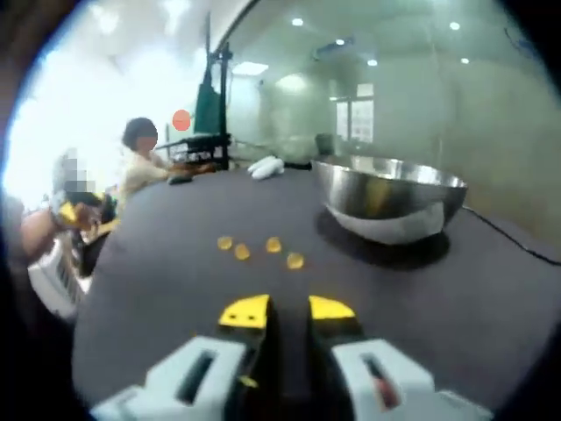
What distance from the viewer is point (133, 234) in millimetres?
224

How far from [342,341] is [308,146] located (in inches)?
33.55

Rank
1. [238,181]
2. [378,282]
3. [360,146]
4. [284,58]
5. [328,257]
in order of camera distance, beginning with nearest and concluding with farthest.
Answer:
[378,282], [328,257], [238,181], [360,146], [284,58]

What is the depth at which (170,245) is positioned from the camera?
0.204 m

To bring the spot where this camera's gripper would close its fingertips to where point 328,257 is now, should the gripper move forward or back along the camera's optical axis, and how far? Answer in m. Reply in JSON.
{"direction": "forward", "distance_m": 0.056}

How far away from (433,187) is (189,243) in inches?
10.41

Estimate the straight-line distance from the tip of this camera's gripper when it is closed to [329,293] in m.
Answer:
0.027

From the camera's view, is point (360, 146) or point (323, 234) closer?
point (323, 234)

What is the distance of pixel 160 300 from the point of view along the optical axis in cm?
12.0

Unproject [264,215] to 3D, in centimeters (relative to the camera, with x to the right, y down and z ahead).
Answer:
(-3.7, 0.5, 29.1)

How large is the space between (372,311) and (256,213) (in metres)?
0.232

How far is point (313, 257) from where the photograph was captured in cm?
18.6

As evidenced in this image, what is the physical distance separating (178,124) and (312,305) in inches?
163.86

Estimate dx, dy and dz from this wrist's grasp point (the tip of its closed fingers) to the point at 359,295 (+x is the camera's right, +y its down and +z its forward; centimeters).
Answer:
(4.8, 1.3, 0.4)

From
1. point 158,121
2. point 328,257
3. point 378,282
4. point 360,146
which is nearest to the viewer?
point 378,282

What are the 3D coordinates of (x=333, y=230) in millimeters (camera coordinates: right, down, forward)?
(61, 24, 240)

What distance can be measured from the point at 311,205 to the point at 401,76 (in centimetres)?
49.7

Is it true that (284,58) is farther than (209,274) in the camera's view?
Yes

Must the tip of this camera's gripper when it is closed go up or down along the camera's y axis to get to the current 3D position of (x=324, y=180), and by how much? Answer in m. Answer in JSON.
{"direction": "up", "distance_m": 0.087}

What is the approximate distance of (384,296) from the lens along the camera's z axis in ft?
0.412

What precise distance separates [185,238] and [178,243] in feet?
0.050

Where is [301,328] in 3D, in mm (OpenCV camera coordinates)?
(9, 79, 107)

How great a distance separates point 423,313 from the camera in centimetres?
9.9

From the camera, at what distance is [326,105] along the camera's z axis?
654 millimetres

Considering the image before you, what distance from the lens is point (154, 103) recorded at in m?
2.512

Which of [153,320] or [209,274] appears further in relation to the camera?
[209,274]

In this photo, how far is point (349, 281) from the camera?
148mm
